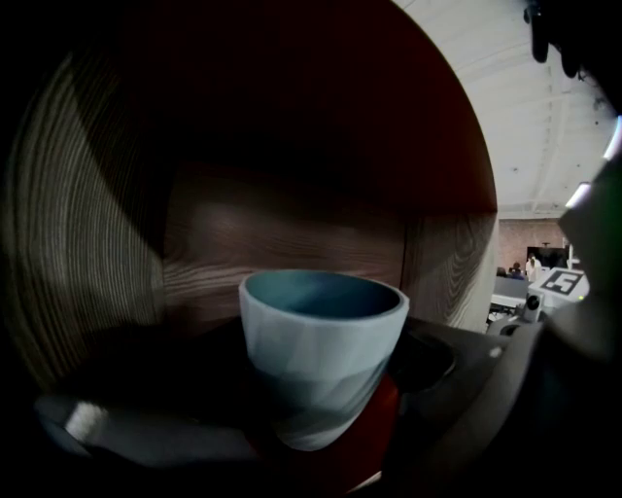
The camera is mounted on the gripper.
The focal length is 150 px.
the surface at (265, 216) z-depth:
12 cm.
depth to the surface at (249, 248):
11 cm.
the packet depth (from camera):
Not in frame.
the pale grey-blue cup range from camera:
5 cm.
